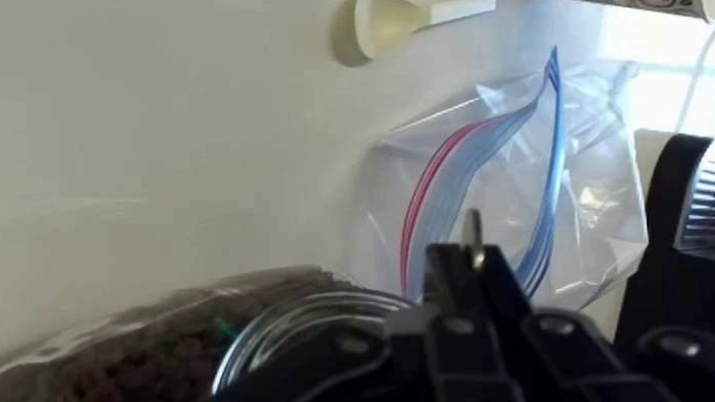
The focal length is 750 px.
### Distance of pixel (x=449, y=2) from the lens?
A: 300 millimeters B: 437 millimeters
B

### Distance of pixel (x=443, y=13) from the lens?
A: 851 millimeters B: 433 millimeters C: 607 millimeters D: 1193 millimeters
B

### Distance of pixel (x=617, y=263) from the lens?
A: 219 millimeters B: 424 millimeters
B

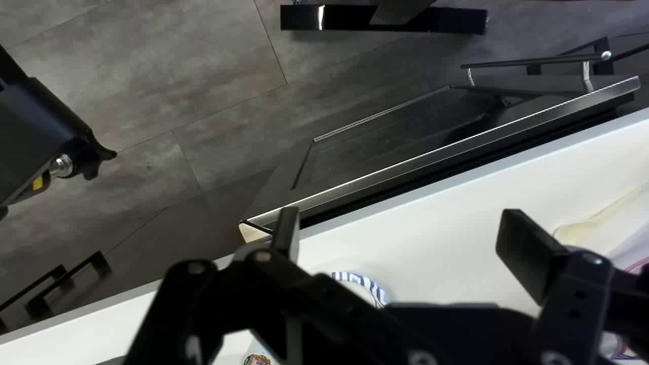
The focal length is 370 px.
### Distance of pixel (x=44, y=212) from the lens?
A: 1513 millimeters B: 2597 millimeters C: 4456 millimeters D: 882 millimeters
A

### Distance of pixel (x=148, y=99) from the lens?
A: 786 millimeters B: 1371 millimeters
B

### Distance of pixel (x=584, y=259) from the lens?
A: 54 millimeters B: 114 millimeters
B

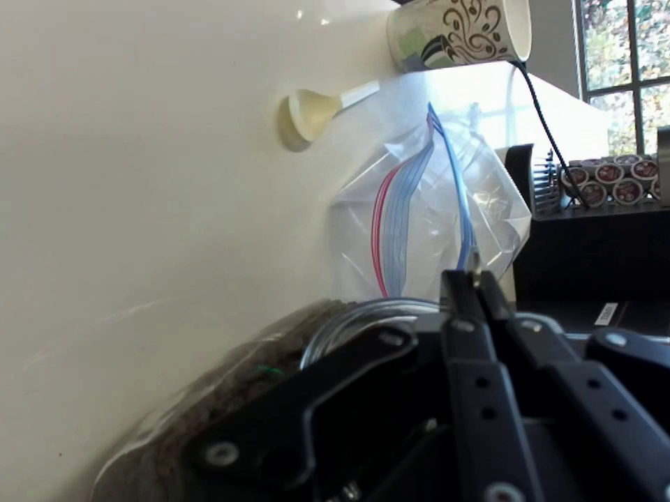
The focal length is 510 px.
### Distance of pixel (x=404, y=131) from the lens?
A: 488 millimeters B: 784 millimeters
A

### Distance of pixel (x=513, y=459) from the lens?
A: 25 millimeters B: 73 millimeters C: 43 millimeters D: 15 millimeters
B

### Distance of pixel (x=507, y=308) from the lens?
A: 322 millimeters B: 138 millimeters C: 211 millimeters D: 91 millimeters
B

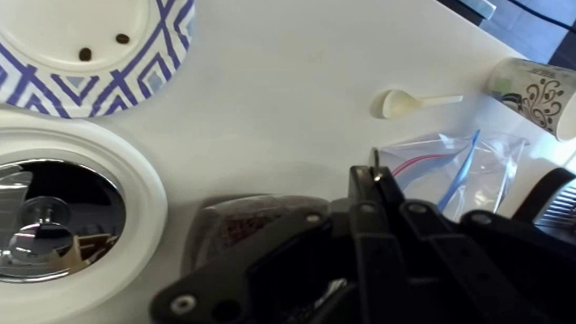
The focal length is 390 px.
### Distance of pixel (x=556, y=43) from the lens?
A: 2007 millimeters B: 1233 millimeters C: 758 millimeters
A

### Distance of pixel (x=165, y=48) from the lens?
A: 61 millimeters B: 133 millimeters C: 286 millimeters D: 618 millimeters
C

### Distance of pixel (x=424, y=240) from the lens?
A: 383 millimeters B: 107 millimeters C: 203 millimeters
B

